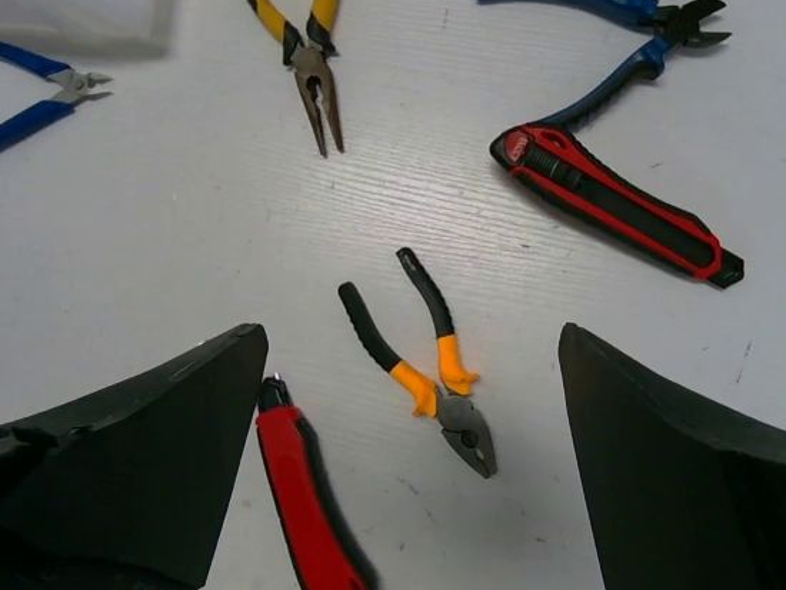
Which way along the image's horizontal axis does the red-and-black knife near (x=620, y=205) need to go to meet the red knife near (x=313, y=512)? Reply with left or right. left
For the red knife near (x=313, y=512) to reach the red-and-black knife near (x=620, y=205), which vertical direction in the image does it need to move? up
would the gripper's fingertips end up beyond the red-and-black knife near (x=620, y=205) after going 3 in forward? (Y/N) N
